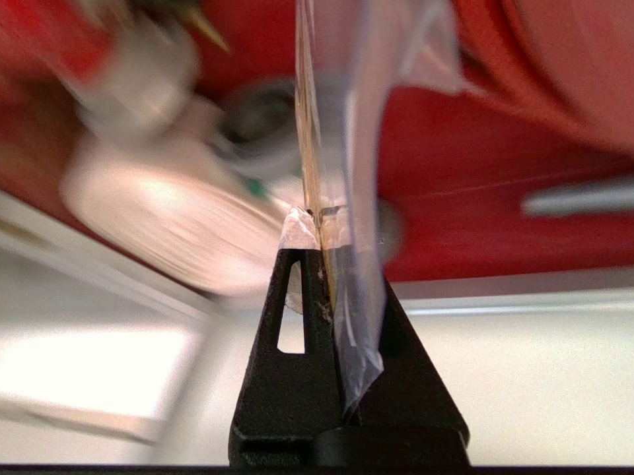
Is the distance from the camera to the point at (133, 383) greater than the distance to the point at (95, 247)?
a: Yes
b: No
a

If I'm looking through this camera, how far away is the point at (171, 332)?
a: 1184 millimeters
b: 2089 millimeters
c: 671 millimeters
c

The point at (136, 99) from the point at (95, 247), distance?
a: 214 millimeters
b: 137 millimeters
a

For this image, is the camera closer to the point at (455, 241) or not, when compared with the point at (131, 444)?
a: No
b: Yes
b

I'd like to know how much farther the point at (222, 326) is than the point at (136, 99) from where the camera is.
a: 170 millimeters
b: 268 millimeters
c: 108 millimeters
d: 421 millimeters
b

How far is the point at (171, 332) to the point at (131, 444)?
a: 349 millimeters
b: 189 millimeters
b

How far do you reckon the point at (222, 326) is from the point at (455, 241)?
a: 306 millimeters
b: 164 millimeters
c: 1068 millimeters
d: 572 millimeters
a

